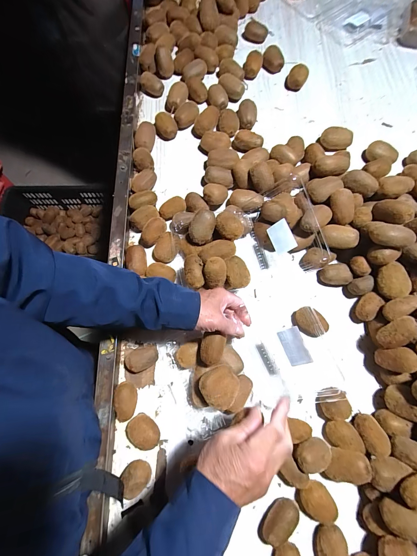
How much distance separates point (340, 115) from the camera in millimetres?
707

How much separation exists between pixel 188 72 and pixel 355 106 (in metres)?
0.486

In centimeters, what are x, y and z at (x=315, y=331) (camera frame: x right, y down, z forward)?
(20.2, 10.1, 48.3)

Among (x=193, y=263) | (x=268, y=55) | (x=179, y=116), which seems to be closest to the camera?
(x=193, y=263)

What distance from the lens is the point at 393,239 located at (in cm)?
44.8

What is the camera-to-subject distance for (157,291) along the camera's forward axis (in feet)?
1.190

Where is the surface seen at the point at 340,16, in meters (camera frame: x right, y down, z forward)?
(0.495, -0.980, 0.959)

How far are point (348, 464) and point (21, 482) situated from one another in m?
0.439

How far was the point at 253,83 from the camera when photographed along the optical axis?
73.7cm

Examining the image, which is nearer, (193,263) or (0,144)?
(193,263)

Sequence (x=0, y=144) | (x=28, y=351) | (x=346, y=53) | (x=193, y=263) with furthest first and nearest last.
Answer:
(x=0, y=144), (x=346, y=53), (x=193, y=263), (x=28, y=351)

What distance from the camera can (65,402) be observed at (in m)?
0.264

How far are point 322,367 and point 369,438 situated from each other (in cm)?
12.3

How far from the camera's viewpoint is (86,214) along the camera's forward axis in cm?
127.3

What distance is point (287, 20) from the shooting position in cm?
87.9

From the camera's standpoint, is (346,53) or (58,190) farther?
(58,190)

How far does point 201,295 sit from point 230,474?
223 mm

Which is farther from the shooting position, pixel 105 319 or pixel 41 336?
pixel 105 319

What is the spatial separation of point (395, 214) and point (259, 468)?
0.492m

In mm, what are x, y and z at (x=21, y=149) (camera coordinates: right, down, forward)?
(-1213, -833, 1661)

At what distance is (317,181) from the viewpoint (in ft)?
1.803

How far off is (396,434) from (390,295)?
0.233m

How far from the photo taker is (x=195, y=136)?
646 mm
